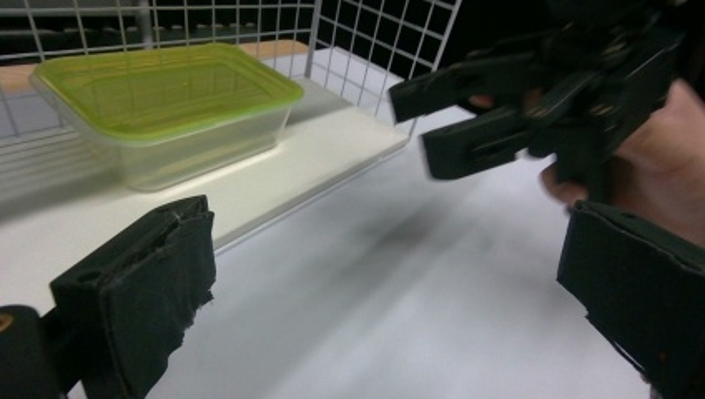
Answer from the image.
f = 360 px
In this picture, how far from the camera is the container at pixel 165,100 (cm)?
30.8 centimetres.
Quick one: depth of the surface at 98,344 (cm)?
5.3 centimetres.
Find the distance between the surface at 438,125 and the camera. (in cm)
44.8 centimetres.
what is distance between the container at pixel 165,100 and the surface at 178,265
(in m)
0.286 metres.
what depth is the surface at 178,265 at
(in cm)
6.9 centimetres.
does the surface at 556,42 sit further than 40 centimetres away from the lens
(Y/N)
N.
